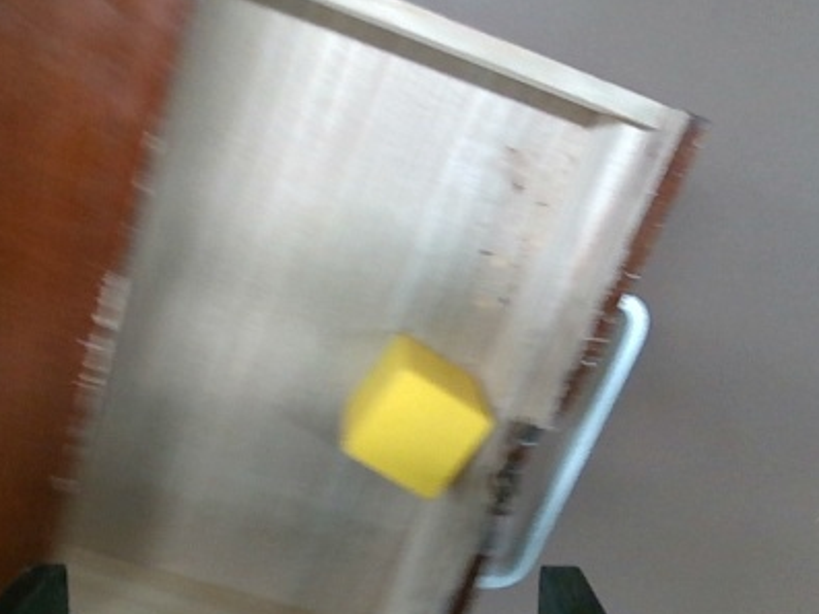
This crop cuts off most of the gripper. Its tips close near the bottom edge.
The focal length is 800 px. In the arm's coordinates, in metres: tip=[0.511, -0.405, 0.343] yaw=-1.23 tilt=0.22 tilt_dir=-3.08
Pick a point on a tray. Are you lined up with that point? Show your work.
Tray: pixel (310, 242)
Where the gripper would land: (362, 274)
Offset right in the picture ~ -0.025 m
Offset up in the picture ~ 0.017 m
Picture right, in the arm's axes = (cos(yaw), sin(yaw)) = (cos(-1.23), sin(-1.23)) = (0.334, -0.942)
Picture up, in the arm's axes = (-sin(yaw), cos(yaw)) = (0.942, 0.334)
Move = offset right * picture right + offset up * picture up = -0.025 * (0.334, -0.942) + 0.017 * (0.942, 0.334) = (0.008, 0.029) m
Target = tip + move = (0.511, -0.405) + (0.008, 0.029) = (0.519, -0.376) m
Length of the move = sqrt(0.008**2 + 0.029**2) = 0.030 m
Lined up (within 0.02 m)? 0.030 >= 0.02, so no
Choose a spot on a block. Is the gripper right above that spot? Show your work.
Block: pixel (415, 415)
Where the gripper would land: (362, 274)
Offset right in the picture ~ 0.026 m
Offset up in the picture ~ -0.050 m
Picture right, in the arm's axes = (cos(yaw), sin(yaw)) = (cos(-1.23), sin(-1.23)) = (0.334, -0.942)
Picture up, in the arm's axes = (-sin(yaw), cos(yaw)) = (0.942, 0.334)
Move = offset right * picture right + offset up * picture up = 0.026 * (0.334, -0.942) + (-0.050) * (0.942, 0.334) = (-0.038, -0.041) m
Target = tip + move = (0.511, -0.405) + (-0.038, -0.041) = (0.473, -0.446) m
Length of the move = sqrt((-0.038)**2 + (-0.041)**2) = 0.056 m
Lined up (within 0.02 m)? 0.056 >= 0.02, so no
